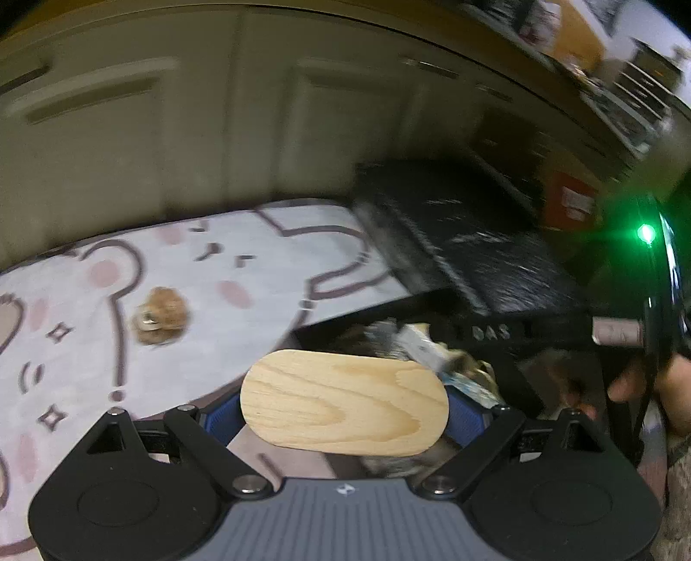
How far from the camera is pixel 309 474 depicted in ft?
0.81

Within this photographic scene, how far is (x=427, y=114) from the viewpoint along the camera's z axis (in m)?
0.44

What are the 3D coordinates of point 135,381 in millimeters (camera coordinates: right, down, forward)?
(-196, 63, 252)

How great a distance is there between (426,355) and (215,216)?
32.6 centimetres

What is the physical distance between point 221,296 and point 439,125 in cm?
44.6

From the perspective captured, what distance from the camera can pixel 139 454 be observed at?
6.5 centimetres

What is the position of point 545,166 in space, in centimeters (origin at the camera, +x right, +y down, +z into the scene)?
(49.1, -36.2, 61.5)

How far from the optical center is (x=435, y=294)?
0.34m

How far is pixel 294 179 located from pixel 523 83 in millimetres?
478

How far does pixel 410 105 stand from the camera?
413mm

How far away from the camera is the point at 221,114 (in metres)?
0.31

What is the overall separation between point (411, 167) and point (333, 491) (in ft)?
1.66

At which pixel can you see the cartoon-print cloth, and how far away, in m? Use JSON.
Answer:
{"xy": [182, 268], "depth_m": 0.347}

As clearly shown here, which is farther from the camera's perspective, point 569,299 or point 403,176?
point 403,176

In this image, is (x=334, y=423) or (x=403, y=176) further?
(x=403, y=176)

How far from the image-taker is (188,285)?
33.5cm

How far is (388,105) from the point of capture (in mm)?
399

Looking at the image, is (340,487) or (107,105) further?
(107,105)
